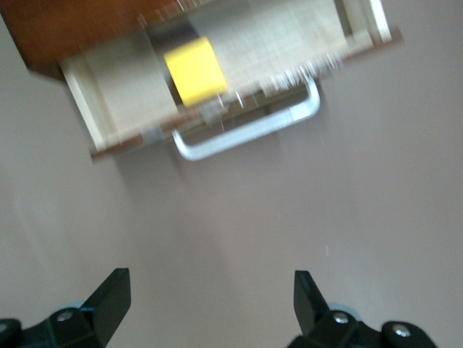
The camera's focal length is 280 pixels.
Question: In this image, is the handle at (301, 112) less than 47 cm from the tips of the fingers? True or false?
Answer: true

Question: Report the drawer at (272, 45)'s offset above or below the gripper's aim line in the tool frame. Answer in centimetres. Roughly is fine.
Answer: up by 19

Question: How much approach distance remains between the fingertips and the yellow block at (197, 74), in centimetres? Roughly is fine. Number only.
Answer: 14

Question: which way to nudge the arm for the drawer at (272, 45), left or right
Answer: right

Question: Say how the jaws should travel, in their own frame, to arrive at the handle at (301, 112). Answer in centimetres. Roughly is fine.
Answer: right by 10, up by 12, forward by 22

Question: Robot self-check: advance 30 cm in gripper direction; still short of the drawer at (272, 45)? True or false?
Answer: false

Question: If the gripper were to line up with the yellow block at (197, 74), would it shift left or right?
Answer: left

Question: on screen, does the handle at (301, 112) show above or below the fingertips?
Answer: above

